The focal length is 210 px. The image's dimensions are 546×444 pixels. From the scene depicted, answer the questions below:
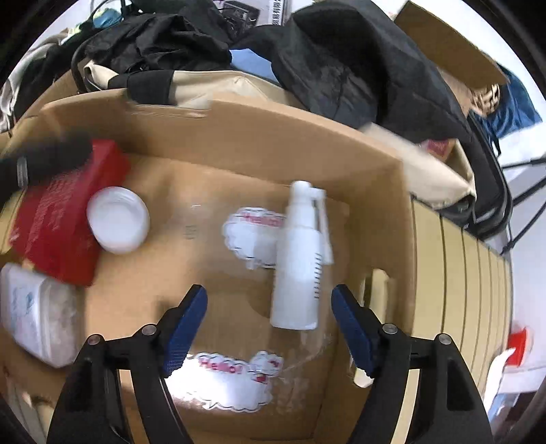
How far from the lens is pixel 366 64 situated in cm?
12.5

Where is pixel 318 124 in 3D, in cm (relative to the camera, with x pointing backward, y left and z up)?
(-10.5, -2.8, 6.0)

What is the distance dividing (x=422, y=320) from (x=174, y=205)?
236mm

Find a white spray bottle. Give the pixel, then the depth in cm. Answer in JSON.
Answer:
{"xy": [302, 260], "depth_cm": 11.3}

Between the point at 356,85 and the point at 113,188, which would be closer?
the point at 113,188

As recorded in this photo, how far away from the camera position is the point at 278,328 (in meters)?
0.124

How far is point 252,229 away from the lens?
0.470ft

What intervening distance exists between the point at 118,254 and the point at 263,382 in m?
0.131

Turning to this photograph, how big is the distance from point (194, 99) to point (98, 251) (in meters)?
0.198

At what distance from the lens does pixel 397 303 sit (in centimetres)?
8.7

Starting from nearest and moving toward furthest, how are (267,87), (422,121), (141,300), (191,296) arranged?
1. (191,296)
2. (141,300)
3. (422,121)
4. (267,87)

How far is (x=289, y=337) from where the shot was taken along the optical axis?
0.404 feet

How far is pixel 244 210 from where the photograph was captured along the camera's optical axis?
0.483 ft

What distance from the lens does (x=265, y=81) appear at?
17.7cm

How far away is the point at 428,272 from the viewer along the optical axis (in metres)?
0.163

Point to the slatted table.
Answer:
[461,273]

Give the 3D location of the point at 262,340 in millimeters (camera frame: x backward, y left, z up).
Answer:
(-120, 4, -69)

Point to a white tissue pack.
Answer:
(34, 321)

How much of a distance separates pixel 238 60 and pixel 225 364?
0.439m

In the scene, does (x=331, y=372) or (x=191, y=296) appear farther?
(x=331, y=372)
